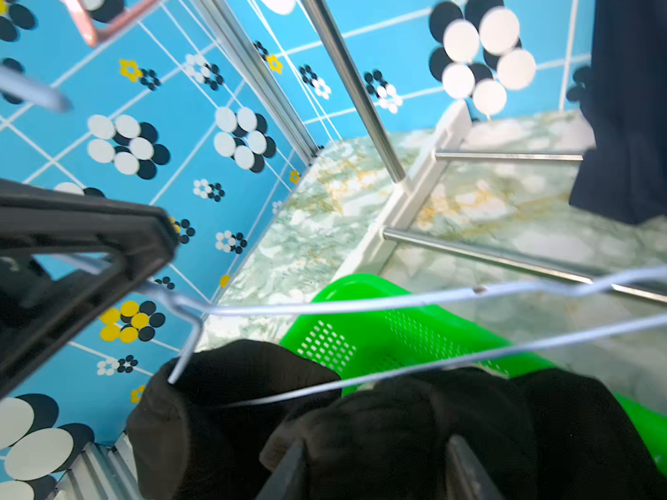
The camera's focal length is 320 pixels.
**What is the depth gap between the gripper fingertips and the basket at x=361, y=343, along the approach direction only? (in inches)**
10.1 inches

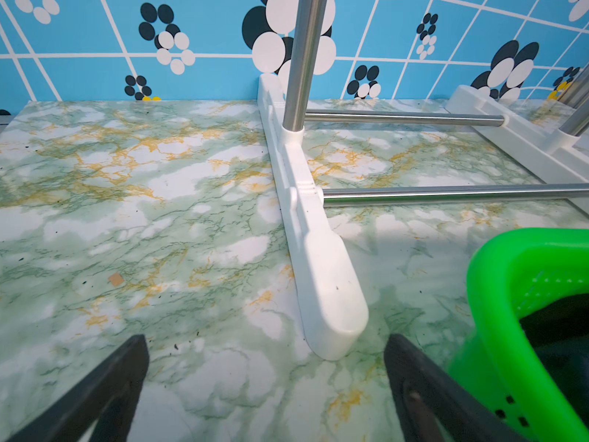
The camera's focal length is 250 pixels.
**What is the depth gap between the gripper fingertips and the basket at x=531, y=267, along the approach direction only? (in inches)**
1.9 inches

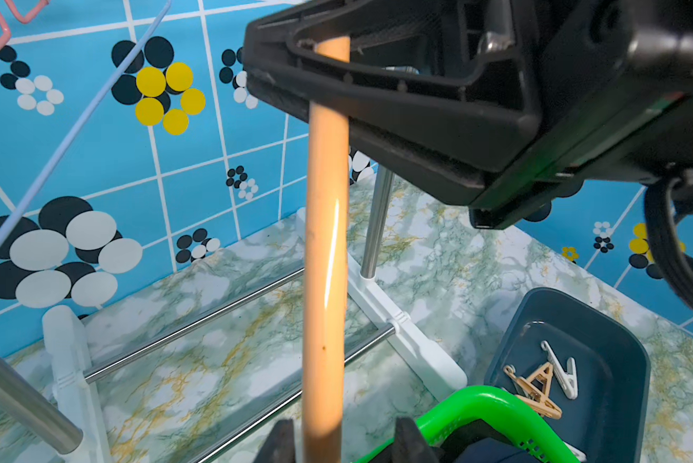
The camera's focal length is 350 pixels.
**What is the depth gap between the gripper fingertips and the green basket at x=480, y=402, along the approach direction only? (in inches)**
8.0 inches

